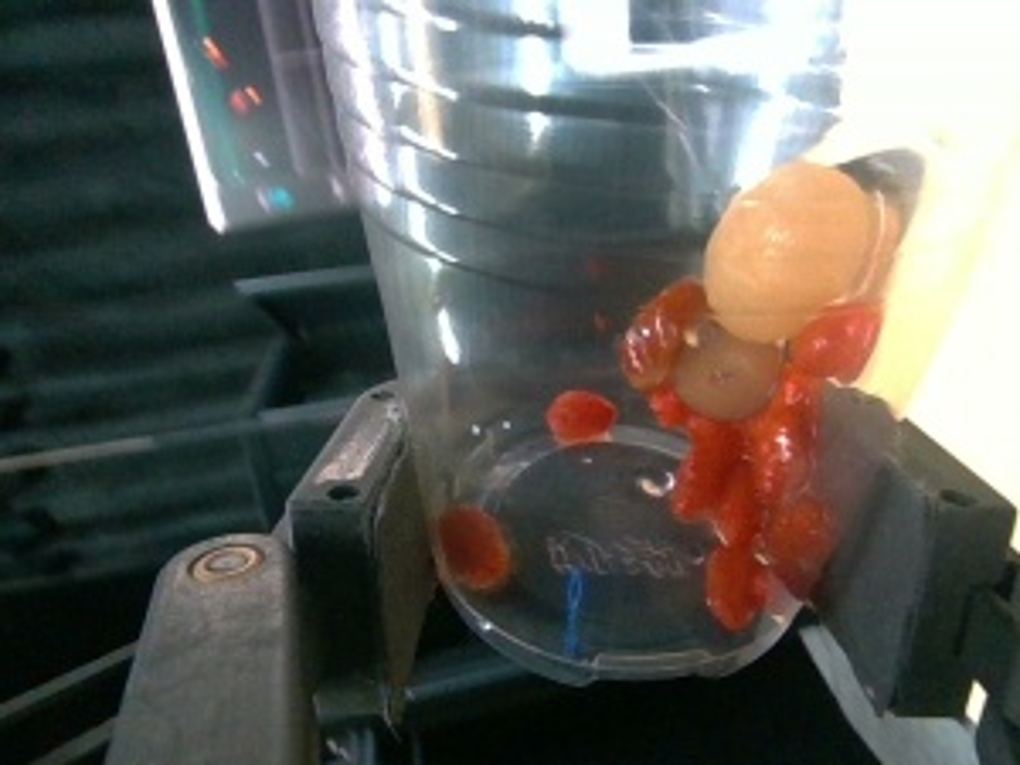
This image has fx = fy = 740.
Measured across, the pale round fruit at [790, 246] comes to 0.015m.
